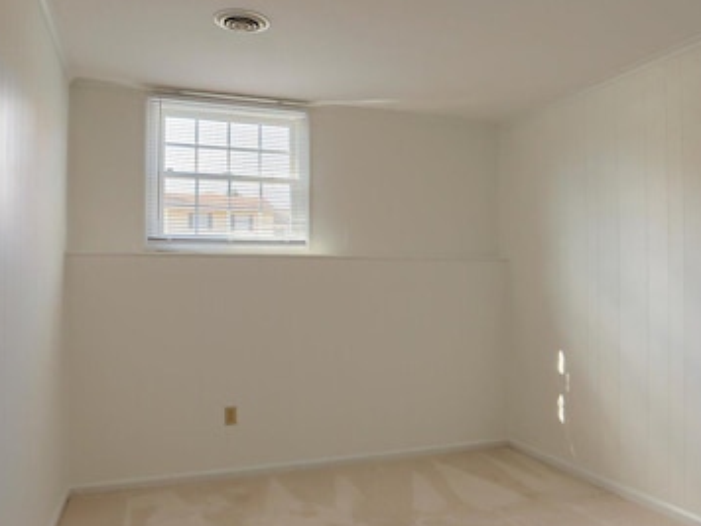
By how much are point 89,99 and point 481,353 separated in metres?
3.17

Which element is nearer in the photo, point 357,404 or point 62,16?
point 62,16

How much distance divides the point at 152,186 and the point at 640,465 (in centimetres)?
346

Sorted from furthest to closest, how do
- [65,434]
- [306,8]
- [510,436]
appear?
[510,436] > [65,434] > [306,8]

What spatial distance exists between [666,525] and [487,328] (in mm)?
1946

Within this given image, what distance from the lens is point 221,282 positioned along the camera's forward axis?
4.13 m

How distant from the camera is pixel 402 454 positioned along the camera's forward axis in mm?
4393

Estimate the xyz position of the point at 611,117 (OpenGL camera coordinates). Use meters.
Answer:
(1.58, 0.88, -3.61)

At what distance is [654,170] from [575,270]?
0.87m

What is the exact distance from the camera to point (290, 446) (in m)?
4.19

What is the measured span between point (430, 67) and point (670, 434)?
96.0 inches

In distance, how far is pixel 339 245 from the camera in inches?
177

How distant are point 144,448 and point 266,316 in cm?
109

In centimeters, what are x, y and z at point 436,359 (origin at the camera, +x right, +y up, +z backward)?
(65, -72, -454)

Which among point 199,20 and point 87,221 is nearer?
point 199,20

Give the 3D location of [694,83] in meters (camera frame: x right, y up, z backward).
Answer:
(1.77, 0.92, -3.04)

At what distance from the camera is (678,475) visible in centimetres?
310

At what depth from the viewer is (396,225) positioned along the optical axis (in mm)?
4620

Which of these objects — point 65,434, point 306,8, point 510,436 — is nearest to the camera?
point 306,8

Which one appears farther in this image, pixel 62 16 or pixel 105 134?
pixel 105 134

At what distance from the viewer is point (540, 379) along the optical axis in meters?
4.26

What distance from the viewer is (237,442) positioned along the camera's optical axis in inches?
162

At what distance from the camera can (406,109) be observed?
4505mm
